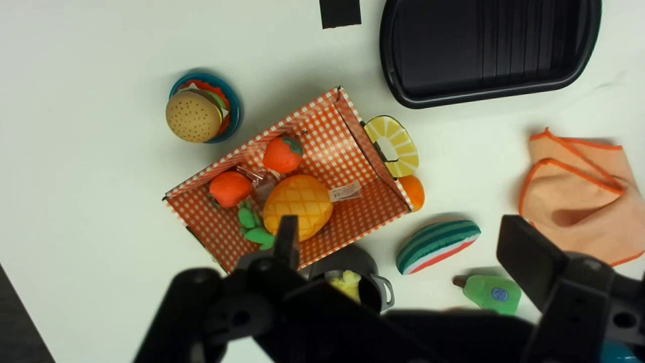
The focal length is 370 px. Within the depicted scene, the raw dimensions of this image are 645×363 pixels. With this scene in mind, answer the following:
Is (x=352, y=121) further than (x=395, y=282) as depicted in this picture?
No

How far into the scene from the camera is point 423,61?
484 millimetres

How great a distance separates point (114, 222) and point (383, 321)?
628mm

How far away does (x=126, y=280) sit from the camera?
647mm

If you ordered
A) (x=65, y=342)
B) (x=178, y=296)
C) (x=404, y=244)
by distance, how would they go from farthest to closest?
(x=65, y=342)
(x=404, y=244)
(x=178, y=296)

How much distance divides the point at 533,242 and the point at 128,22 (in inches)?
20.95

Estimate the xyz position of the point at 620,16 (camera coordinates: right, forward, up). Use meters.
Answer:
(0.367, 0.458, 0.205)

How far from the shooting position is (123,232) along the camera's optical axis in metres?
0.609

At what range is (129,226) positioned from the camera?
1.982 ft

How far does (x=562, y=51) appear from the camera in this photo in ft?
1.542

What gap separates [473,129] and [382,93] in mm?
140

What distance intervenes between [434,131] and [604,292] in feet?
1.462

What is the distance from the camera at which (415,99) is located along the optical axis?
47.6cm

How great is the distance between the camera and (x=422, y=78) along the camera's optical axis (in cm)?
49.2

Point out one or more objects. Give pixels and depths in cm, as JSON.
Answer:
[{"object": "burger toy", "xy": [194, 116], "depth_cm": 45.2}, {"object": "plush", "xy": [298, 199], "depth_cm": 47.8}, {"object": "red-checked box", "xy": [368, 212], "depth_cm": 49.2}]

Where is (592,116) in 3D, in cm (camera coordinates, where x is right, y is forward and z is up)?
(36.8, 50.7, 9.1)

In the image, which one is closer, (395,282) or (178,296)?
(178,296)

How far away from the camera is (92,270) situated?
0.643 meters
